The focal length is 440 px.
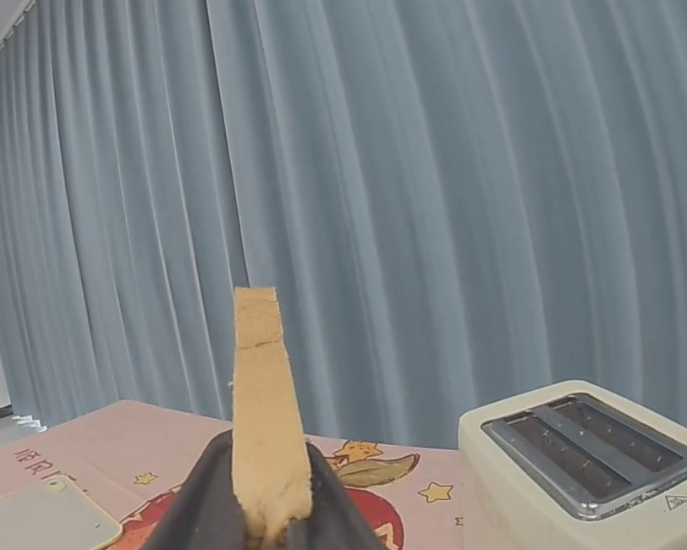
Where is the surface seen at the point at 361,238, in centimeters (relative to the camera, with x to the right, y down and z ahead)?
(4.9, -9.5, 115.4)

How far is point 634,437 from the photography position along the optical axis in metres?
0.27

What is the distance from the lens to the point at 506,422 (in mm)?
344

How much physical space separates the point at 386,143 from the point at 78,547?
102.3 cm

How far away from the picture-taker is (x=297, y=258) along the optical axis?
1.28 metres

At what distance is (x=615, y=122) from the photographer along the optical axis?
0.81 m

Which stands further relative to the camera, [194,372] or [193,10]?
[194,372]

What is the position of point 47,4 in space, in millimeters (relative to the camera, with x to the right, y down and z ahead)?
(-1668, -1536, 1856)

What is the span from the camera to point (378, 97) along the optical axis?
1068 mm

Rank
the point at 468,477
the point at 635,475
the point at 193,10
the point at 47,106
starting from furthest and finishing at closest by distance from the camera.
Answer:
the point at 47,106, the point at 193,10, the point at 468,477, the point at 635,475

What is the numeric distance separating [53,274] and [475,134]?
7.558 feet

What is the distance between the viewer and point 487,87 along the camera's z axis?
92.8 cm

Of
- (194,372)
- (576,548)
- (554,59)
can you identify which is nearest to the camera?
(576,548)

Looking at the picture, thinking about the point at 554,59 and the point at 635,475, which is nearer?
the point at 635,475

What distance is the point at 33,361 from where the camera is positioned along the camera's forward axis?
2591 millimetres

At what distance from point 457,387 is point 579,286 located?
0.38 metres

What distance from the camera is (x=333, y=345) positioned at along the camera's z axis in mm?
1266

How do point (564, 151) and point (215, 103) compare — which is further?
point (215, 103)

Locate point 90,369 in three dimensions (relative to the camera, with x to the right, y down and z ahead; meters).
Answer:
(-1.328, 0.541, 2.101)

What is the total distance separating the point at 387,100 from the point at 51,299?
7.381ft

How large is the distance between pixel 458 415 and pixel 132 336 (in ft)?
4.63

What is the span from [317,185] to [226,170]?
329 mm

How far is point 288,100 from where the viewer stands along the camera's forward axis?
118.5 centimetres
